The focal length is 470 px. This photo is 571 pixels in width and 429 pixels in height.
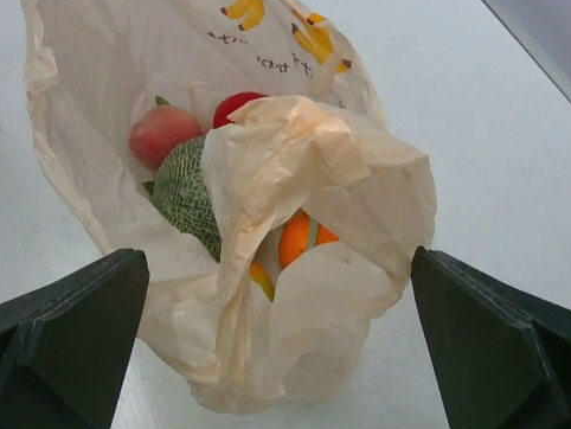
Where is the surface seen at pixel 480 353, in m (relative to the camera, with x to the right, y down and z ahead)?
(0.042, 0.030, 0.103)

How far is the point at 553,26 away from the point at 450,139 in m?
0.23

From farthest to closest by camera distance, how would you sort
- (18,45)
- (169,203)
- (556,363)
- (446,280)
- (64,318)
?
(18,45) → (169,203) → (446,280) → (64,318) → (556,363)

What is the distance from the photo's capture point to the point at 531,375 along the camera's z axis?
0.269ft

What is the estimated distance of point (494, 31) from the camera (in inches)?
24.71

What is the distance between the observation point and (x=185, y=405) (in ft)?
1.42

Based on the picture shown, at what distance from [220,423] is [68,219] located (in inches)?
10.43

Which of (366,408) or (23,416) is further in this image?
(366,408)

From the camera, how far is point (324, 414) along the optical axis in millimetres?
432

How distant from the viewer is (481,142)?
1.821ft

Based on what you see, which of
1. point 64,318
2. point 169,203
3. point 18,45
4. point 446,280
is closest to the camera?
point 64,318

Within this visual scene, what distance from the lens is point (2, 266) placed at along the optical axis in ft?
1.57

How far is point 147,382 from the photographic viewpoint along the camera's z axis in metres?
0.44

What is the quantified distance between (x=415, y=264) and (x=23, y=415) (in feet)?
0.37

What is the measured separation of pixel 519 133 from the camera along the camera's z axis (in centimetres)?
56.2

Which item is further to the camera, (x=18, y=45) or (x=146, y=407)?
(x=18, y=45)

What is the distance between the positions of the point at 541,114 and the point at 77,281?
0.61m

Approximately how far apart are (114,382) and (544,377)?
102 millimetres

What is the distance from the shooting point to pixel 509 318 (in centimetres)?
9.0

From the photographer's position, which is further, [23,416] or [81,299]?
[81,299]

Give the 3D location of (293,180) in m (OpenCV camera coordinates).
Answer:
(0.002, -0.009, 0.127)

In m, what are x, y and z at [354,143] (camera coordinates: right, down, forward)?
(0.019, -0.019, 0.126)

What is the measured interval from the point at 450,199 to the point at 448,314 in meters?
0.43
